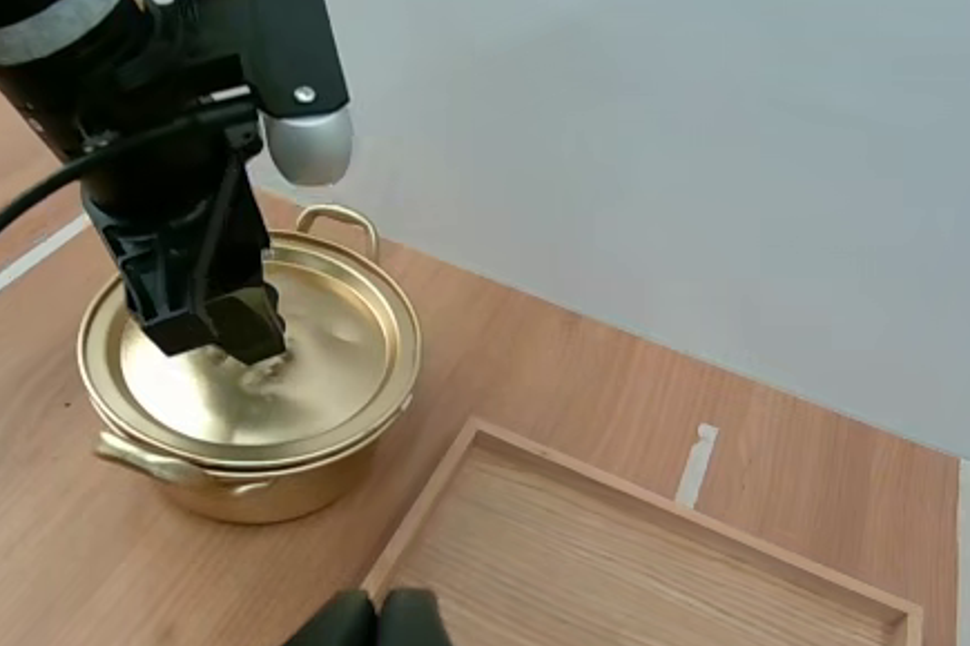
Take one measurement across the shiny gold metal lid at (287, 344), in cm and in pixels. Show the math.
Physical size: about 16.6 cm
Edge pixels: (98, 413), (406, 301)
Size in pixels = sqrt((406 - 98)^2 + (413 - 301)^2) = 328 px
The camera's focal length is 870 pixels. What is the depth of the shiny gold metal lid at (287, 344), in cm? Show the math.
Depth = focal length * physical size / size in pixels = 870 * 16.6 / 328 = 44.0 cm
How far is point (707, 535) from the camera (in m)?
0.461
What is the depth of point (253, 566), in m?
0.432
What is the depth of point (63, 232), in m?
0.585
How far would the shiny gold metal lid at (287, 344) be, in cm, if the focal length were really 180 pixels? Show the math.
Depth = focal length * physical size / size in pixels = 180 * 16.6 / 328 = 9.1 cm
